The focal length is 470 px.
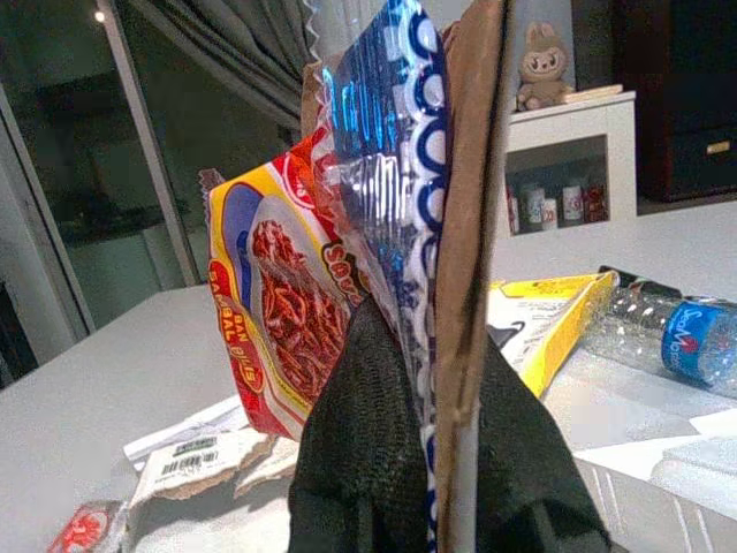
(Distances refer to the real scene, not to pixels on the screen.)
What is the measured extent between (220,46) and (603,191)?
1.096 m

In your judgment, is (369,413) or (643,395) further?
(643,395)

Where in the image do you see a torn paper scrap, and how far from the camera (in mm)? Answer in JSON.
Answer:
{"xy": [197, 460], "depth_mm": 261}

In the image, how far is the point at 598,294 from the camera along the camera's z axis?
37.2 centimetres

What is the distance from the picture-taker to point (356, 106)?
0.078m

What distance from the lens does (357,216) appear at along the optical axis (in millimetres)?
77

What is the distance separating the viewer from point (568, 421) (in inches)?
11.43

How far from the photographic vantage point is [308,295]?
133 mm

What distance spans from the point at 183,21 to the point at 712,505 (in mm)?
1525

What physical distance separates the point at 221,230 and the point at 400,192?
0.324ft

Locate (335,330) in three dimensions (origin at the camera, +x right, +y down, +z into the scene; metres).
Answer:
(-0.010, 0.016, 0.130)

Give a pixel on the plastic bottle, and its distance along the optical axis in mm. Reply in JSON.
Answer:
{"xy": [679, 334], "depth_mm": 293}

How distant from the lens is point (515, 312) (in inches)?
15.82

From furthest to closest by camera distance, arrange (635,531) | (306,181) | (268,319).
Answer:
(635,531) → (268,319) → (306,181)

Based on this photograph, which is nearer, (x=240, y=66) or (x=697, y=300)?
(x=697, y=300)

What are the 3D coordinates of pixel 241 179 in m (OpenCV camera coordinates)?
(-0.037, -0.027, 0.135)

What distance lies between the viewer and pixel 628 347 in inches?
13.26

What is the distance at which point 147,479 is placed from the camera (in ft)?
0.821

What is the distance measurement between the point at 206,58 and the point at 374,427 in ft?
4.884
